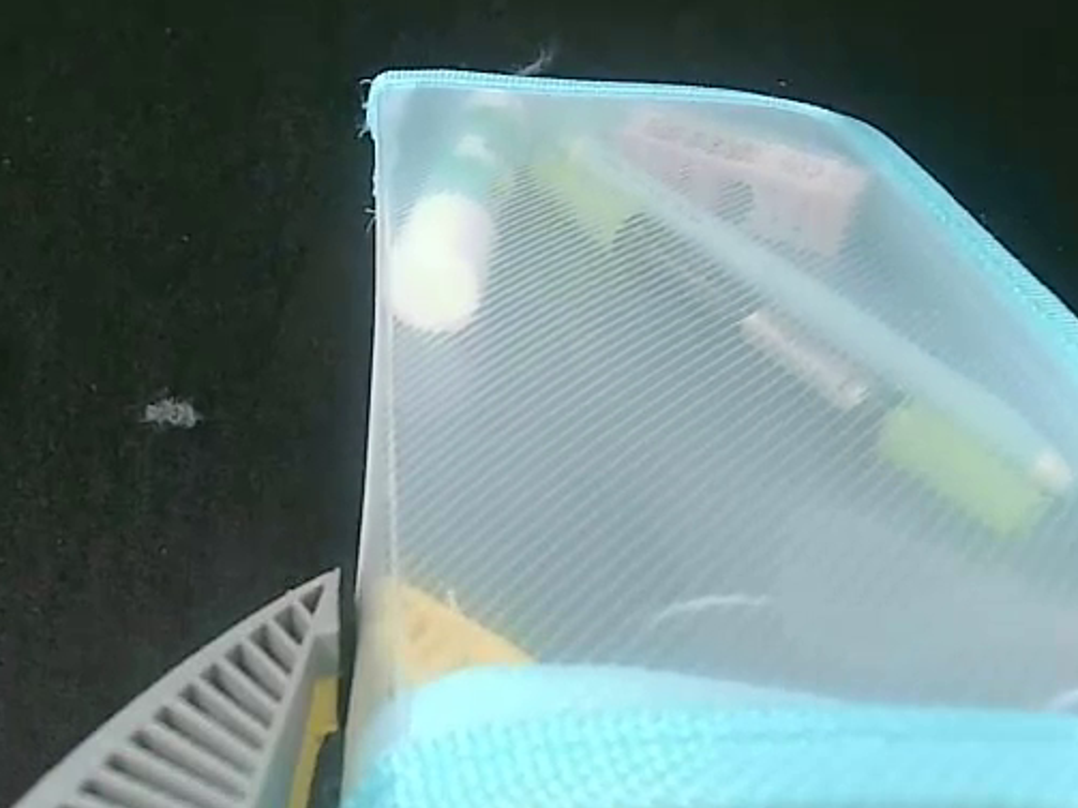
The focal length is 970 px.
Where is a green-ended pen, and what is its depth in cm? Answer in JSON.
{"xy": [961, 474], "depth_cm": 22.1}
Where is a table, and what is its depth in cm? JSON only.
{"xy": [46, 281], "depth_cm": 26.1}
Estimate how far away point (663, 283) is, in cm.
24.1
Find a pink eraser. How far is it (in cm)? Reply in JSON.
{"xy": [740, 176], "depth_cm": 24.9}
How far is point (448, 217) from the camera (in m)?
0.24
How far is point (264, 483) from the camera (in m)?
0.27
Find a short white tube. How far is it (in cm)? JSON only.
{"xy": [444, 258], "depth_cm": 24.0}
